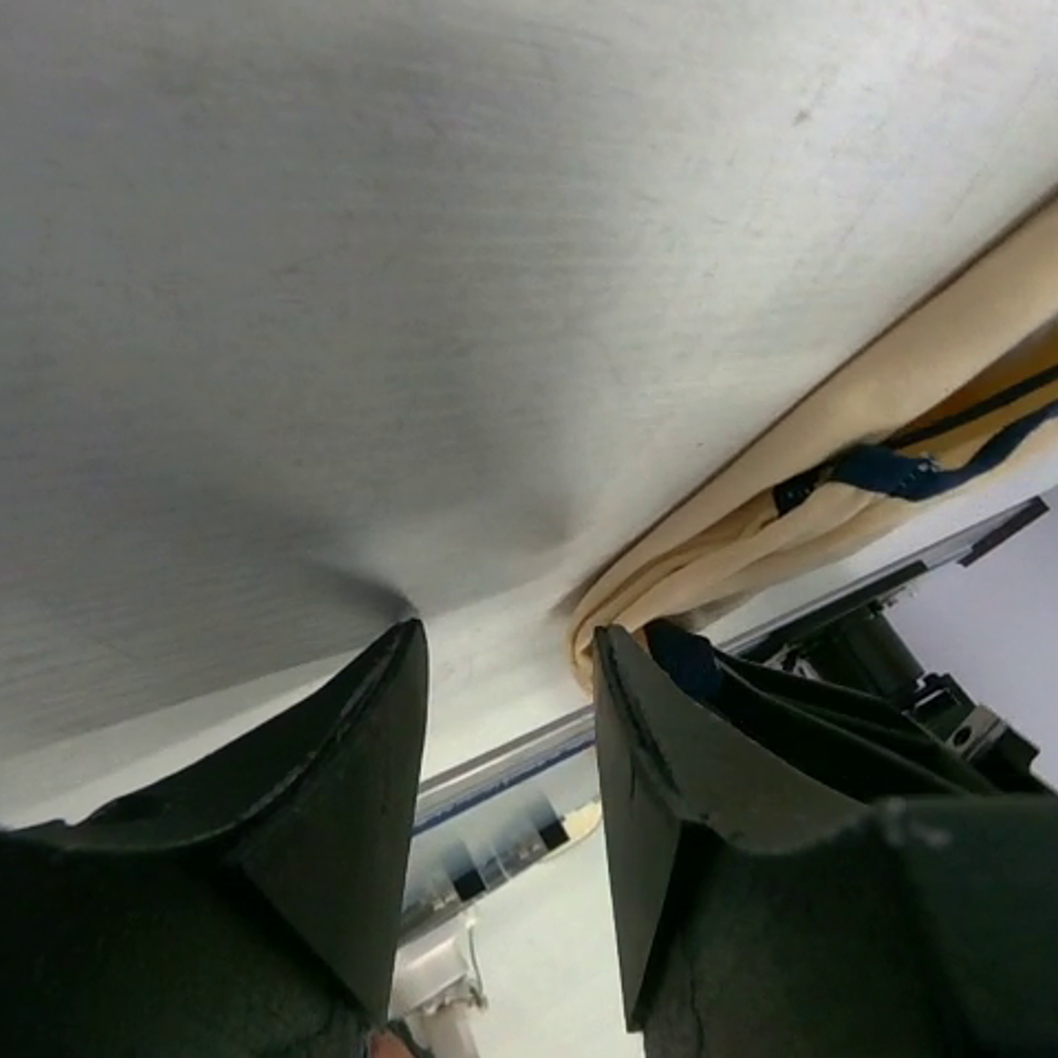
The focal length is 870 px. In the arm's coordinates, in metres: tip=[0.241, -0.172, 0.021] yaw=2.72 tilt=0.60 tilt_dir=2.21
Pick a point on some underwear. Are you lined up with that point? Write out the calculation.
Underwear: at (944, 375)
Where the gripper would land if lowered vertically: (481, 585)
Offset right in the image ≈ 0.086 m
Offset up in the image ≈ 0.017 m
Image right, in the arm's axes = (cos(yaw), sin(yaw)) = (cos(2.72), sin(2.72)) = (-0.912, 0.409)
Image up, in the arm's axes = (-sin(yaw), cos(yaw)) = (-0.409, -0.912)
Move = offset right × image right + offset up × image up = 0.086 × (-0.912, 0.409) + 0.017 × (-0.409, -0.912) = (-0.085, 0.020) m
Goal = tip + move = (0.241, -0.172) + (-0.085, 0.020) = (0.156, -0.152) m
Length of the move = √((-0.085)² + 0.020²) = 0.087 m
Lined up (within 0.02 m)? 0.087 ≥ 0.02, so no
